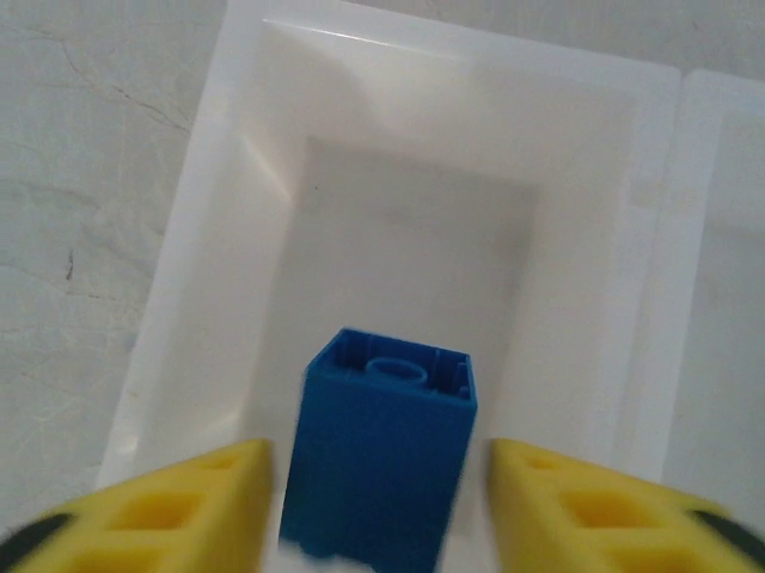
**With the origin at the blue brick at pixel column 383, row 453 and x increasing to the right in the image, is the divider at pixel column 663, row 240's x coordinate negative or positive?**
Positive

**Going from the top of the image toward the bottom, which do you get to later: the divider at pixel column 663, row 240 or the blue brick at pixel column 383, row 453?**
The blue brick

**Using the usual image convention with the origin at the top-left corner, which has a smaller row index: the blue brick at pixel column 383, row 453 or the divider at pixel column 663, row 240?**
The divider

